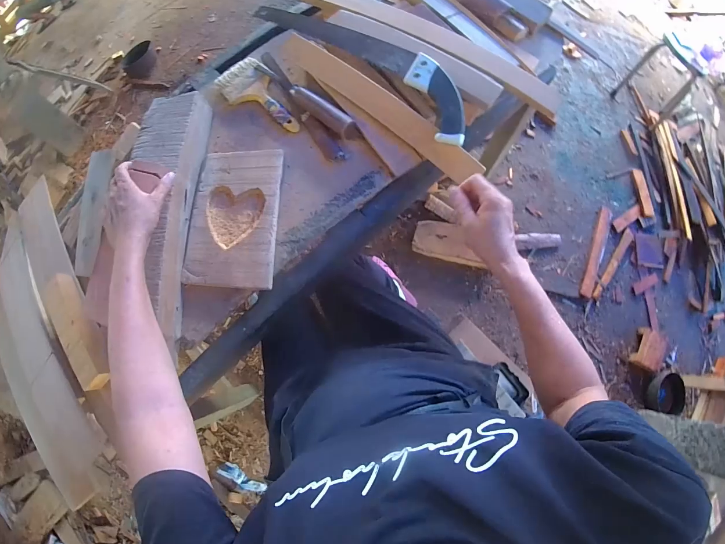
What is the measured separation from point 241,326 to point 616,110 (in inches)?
71.50

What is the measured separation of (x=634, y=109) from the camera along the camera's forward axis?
4.157ft

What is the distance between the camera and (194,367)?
1.685ft

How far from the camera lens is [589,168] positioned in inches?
47.61

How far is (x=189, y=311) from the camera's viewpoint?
0.515 m

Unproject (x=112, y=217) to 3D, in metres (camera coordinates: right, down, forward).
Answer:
(-0.327, -0.069, 0.380)

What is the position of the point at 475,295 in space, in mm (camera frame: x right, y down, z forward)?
(376, 81, 1159)

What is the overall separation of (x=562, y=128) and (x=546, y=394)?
1334mm

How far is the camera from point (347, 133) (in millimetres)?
551

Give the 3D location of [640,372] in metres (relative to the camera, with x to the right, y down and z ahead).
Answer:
(1.108, 0.413, 1.070)

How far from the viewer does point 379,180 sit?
21.07 inches

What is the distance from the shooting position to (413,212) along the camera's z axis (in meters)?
1.229

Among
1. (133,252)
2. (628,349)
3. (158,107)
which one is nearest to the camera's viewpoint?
(133,252)

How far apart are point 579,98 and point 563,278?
0.899 m

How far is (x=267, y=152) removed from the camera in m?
0.536

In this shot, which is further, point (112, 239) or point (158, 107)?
point (158, 107)

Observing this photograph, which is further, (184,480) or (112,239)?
(112,239)

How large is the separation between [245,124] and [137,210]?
0.892ft

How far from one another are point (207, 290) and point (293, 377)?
0.188 meters

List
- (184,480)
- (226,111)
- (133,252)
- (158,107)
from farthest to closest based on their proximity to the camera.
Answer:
(226,111) > (158,107) > (133,252) > (184,480)

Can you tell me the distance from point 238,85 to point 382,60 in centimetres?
26.8

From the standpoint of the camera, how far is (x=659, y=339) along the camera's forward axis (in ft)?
3.379

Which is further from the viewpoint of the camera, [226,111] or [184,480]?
[226,111]
